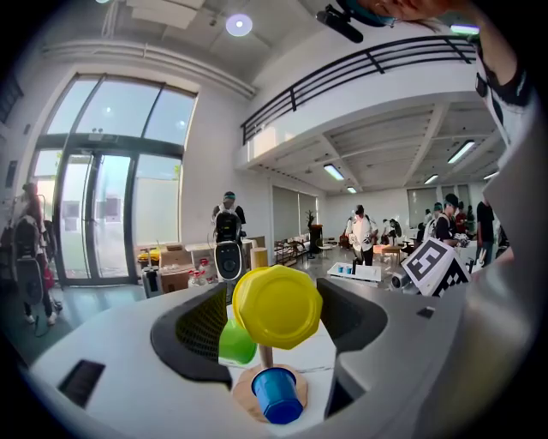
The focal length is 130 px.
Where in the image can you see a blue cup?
(280, 395)

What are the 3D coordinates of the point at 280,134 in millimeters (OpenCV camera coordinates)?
(162, -1383, 1942)

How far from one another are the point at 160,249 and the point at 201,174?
161.8 centimetres

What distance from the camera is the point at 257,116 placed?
2767 mm

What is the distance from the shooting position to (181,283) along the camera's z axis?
4.642 ft

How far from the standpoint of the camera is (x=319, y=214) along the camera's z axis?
5.862 m

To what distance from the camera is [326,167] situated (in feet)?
8.777

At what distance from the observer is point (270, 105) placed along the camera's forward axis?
2384mm

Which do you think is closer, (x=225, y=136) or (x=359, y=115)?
(x=359, y=115)

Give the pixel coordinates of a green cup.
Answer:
[237,344]

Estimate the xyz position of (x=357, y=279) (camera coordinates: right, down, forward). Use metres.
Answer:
(0.977, 0.702, 1.212)

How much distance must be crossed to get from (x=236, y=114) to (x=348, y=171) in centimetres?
350.8

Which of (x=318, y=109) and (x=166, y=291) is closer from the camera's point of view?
(x=166, y=291)

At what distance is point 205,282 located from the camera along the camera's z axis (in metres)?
1.449

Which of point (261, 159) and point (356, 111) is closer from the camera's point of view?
point (356, 111)

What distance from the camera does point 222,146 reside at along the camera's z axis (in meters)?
2.707

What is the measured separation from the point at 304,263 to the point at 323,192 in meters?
3.781

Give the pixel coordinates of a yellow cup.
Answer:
[276,306]

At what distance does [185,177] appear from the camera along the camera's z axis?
2178 millimetres

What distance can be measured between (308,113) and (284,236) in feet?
11.648
